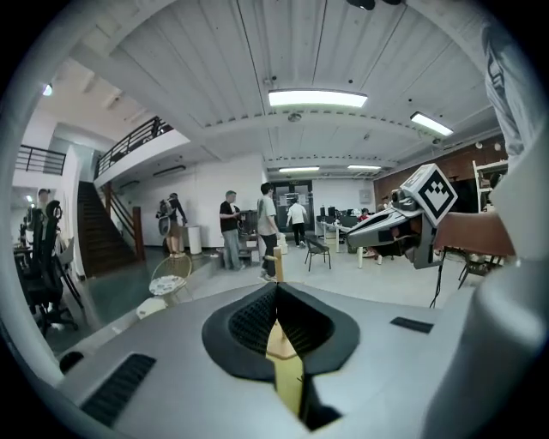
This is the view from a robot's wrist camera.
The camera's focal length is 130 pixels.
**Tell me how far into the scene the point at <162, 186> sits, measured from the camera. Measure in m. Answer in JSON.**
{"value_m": 3.319}

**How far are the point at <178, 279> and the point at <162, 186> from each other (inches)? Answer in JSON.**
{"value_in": 144.6}

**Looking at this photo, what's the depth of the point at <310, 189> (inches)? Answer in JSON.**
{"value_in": 194.9}

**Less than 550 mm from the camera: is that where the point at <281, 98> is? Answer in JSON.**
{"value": false}

